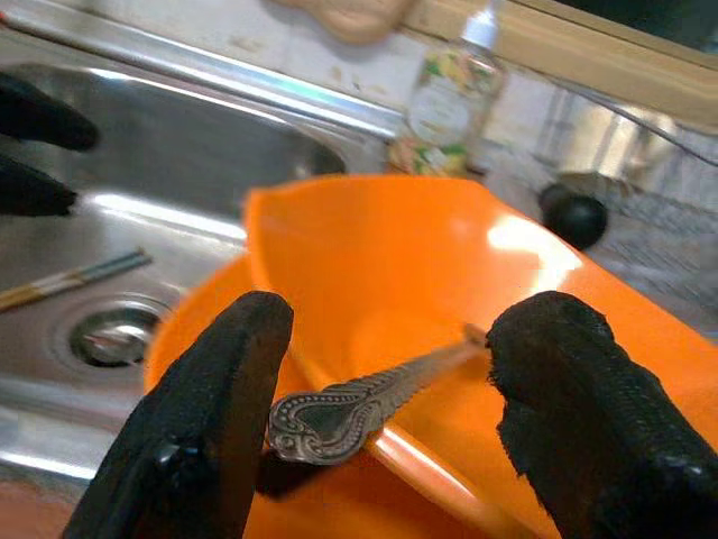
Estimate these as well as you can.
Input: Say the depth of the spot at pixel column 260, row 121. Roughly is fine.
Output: 47 cm.
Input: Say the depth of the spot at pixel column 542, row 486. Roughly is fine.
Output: 8 cm.
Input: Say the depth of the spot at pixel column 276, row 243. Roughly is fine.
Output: 17 cm.
